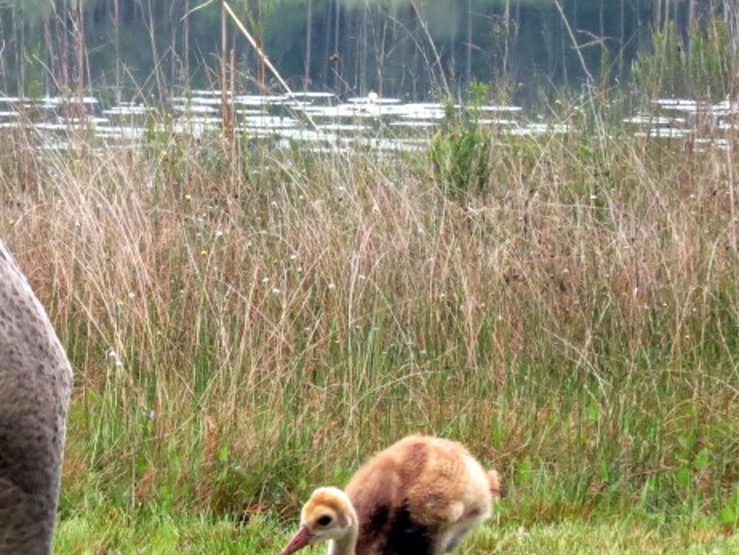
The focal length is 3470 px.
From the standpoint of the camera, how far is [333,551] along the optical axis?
8.71 m

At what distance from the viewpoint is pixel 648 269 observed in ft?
54.0

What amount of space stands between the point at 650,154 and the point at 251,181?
2501mm

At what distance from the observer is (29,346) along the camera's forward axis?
776 cm

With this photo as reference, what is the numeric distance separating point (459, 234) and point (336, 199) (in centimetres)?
118

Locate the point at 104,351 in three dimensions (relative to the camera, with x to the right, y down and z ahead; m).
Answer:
(-1.19, 0.33, 15.58)

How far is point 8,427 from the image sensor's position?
7.56m

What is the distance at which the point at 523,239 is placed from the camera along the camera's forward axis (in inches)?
667

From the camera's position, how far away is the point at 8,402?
24.8 feet

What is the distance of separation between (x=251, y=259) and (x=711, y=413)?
252 cm

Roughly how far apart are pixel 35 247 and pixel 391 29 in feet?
84.6

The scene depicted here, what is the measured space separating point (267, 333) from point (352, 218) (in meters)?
1.75

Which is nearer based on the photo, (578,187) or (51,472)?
(51,472)

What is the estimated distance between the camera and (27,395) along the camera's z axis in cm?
760

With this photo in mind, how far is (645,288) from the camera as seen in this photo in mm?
16261

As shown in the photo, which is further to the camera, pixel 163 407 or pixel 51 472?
pixel 163 407

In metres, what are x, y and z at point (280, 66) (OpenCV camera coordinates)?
(-1.05, -2.50, 41.16)

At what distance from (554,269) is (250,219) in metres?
2.15

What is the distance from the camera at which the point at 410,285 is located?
53.6 ft

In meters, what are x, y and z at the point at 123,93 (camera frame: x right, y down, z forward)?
(-2.56, -1.92, 36.28)

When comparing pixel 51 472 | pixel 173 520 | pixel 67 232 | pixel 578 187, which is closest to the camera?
pixel 51 472

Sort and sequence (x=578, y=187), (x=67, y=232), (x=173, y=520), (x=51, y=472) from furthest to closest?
(x=578, y=187), (x=67, y=232), (x=173, y=520), (x=51, y=472)
